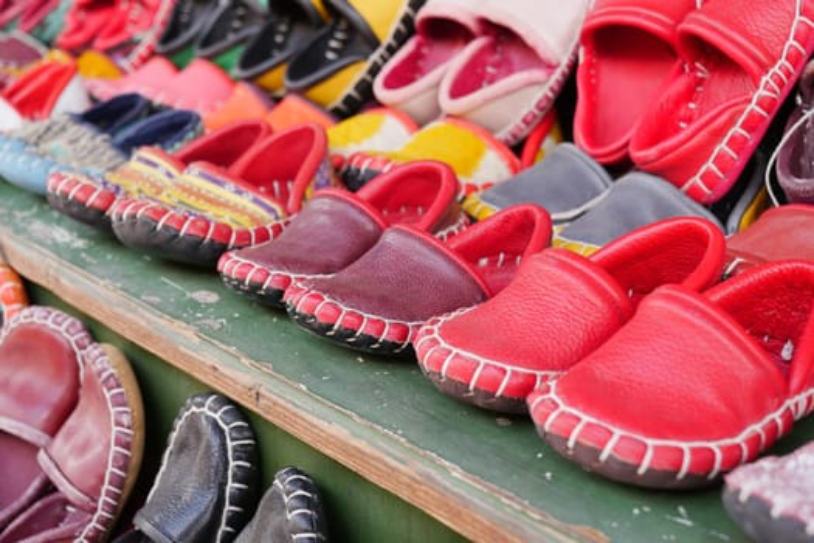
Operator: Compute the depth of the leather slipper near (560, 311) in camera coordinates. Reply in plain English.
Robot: The leather slipper near (560, 311) lies at roughly 85.1 centimetres from the camera.
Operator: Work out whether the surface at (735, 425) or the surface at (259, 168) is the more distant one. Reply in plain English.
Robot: Out of the surface at (735, 425) and the surface at (259, 168), the one further from the camera is the surface at (259, 168).
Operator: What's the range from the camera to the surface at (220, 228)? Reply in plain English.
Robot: The surface at (220, 228) sits 109.3 centimetres from the camera.
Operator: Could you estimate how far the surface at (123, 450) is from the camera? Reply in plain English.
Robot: Seen from the camera, the surface at (123, 450) lies at a depth of 109.0 centimetres.
